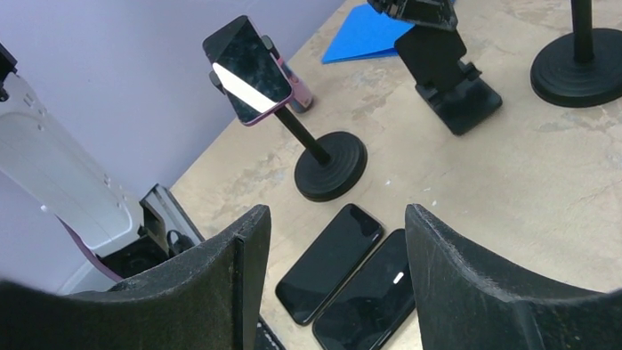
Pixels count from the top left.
To keep the part of the phone stand near (x=590, y=65) in the shot while discarding one half, left or right, which half goes?
left
Poking the phone stand near (x=590, y=65) so it moves toward the image's vertical centre line: right or left side?
right
